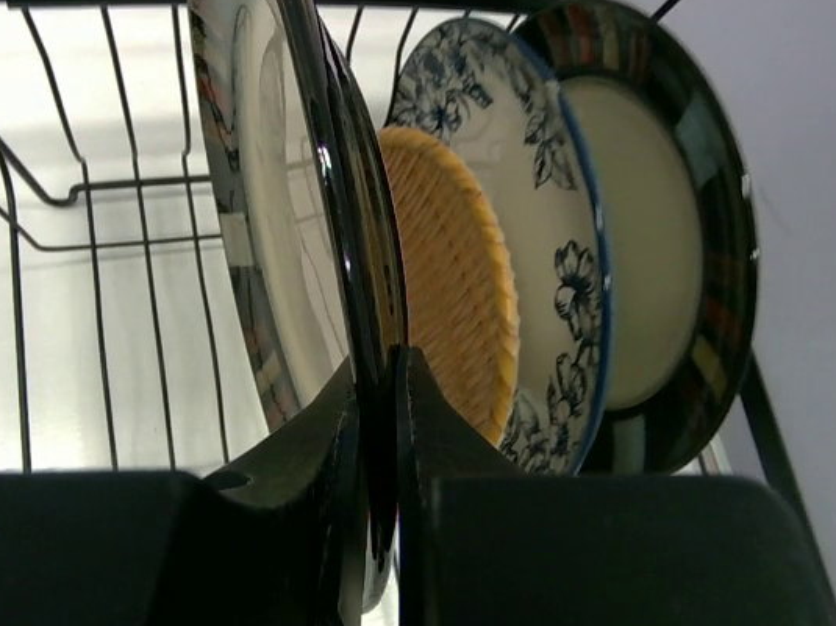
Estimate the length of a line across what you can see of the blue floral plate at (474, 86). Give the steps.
Real size: about 18.6 cm
Edges: (448, 22), (592, 440)
Size in the image = sqrt((592 - 448)^2 + (440 - 22)^2) = 442 px
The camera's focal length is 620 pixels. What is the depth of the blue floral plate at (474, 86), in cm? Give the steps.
Distance from the camera = focal length * real size / size in the image = 620 * 18.6 / 442 = 26.1 cm
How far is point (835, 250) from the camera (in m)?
0.379
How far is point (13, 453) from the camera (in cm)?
31.4
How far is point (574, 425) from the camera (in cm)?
23.2
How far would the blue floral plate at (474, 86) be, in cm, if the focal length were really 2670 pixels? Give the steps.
Distance from the camera = focal length * real size / size in the image = 2670 * 18.6 / 442 = 112.4 cm
